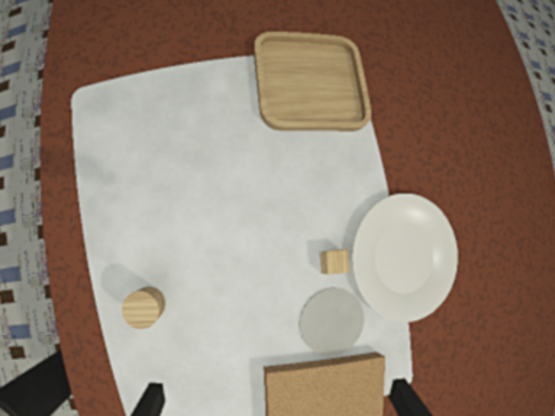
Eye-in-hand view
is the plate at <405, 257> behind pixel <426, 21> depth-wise No
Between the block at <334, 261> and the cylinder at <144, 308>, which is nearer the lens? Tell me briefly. The cylinder, by the look of it.
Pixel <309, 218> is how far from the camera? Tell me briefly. It's 420 mm away.
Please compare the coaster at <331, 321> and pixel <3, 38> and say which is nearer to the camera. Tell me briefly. The coaster at <331, 321>, by the look of it.
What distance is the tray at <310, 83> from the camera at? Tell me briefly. It's about 443 mm away.
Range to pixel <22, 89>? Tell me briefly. It's 1226 mm away.
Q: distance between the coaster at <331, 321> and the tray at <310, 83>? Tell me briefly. That's roughly 312 mm.
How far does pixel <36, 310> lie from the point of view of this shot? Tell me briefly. I'd say 1119 mm.
